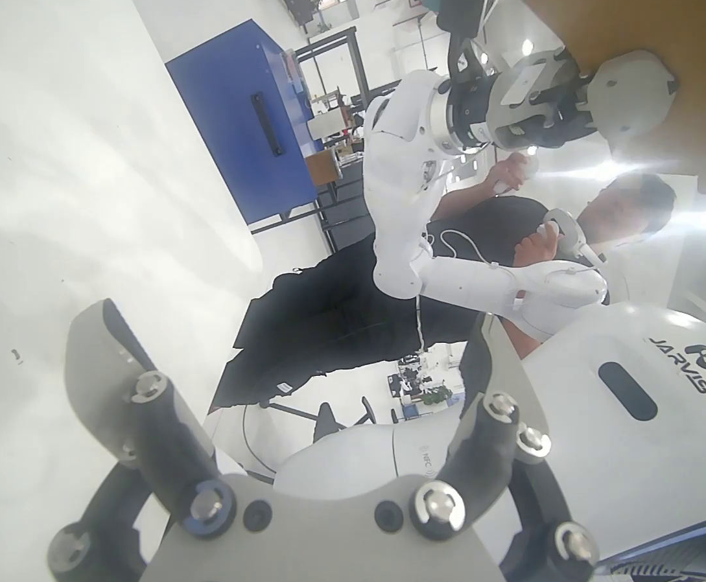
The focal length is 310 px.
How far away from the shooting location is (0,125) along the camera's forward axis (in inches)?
8.66

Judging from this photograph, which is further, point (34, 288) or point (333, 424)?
point (333, 424)

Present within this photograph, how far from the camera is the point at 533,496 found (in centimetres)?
7.2

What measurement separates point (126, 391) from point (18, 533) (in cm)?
22.9

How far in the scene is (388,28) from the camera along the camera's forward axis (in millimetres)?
5765

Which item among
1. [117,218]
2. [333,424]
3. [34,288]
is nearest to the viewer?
[34,288]

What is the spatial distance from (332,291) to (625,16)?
0.834 meters

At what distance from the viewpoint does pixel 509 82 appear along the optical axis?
0.252 m

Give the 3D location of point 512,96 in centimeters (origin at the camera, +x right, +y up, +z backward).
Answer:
(12.4, 15.1, -24.8)

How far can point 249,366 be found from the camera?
1.006 metres

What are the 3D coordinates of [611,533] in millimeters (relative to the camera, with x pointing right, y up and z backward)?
(242, -225, -275)

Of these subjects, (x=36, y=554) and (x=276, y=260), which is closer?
(x=36, y=554)

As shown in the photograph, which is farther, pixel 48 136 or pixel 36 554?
pixel 48 136

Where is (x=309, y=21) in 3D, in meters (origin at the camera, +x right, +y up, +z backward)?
(-0.796, 5.003, -5.640)

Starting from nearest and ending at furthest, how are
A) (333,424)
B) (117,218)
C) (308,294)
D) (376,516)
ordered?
1. (376,516)
2. (117,218)
3. (308,294)
4. (333,424)

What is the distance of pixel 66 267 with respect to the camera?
25.3 cm

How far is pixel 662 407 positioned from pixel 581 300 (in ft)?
0.817

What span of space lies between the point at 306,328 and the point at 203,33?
286.6 centimetres

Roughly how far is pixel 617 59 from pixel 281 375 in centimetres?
98.6

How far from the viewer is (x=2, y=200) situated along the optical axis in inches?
8.34

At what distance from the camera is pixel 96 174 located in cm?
31.3

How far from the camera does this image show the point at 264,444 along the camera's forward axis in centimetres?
176.7

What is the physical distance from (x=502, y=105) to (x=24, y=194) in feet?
1.329
